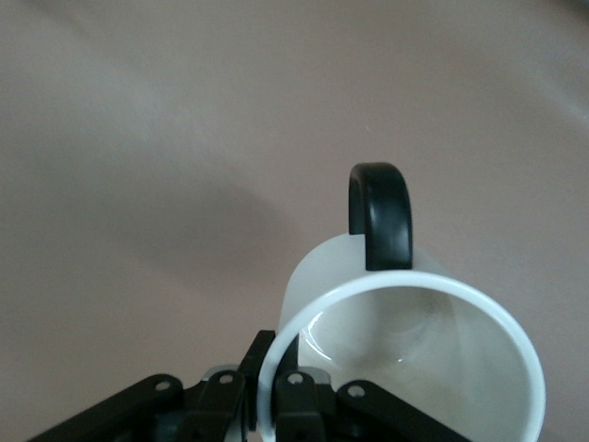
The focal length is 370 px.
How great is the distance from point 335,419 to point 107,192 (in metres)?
0.359

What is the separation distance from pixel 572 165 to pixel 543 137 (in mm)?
43

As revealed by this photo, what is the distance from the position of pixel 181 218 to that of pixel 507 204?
34.4 centimetres

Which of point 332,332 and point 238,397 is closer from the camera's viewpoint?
point 238,397

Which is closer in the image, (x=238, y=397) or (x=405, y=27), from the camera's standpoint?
(x=238, y=397)

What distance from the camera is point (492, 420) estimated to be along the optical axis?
5.28 inches

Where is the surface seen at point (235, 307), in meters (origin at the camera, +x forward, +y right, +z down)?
(0.385, -0.063, 0.092)

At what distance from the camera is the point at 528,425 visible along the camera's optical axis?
12.1 cm

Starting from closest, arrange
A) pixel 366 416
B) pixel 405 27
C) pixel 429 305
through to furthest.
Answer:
pixel 366 416 < pixel 429 305 < pixel 405 27

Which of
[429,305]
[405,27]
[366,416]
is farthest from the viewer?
[405,27]

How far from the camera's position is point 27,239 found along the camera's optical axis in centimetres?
38.5

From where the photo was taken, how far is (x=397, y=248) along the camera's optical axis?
11.6 cm

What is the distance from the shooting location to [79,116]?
0.384 meters

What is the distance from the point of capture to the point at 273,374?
0.122m

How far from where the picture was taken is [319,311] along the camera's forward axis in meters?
0.116

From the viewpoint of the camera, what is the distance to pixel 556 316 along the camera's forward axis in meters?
0.383

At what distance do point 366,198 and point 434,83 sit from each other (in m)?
0.319

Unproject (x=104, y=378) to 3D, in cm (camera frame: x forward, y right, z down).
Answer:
(38.6, -20.3, 16.8)

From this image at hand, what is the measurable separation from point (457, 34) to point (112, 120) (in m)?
0.372

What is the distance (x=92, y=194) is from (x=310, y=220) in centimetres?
23.1

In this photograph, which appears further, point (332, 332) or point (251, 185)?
point (251, 185)

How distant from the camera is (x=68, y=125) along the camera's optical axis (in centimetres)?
38.4

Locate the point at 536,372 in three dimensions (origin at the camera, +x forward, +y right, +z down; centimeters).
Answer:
(11.6, 7.9, 4.9)
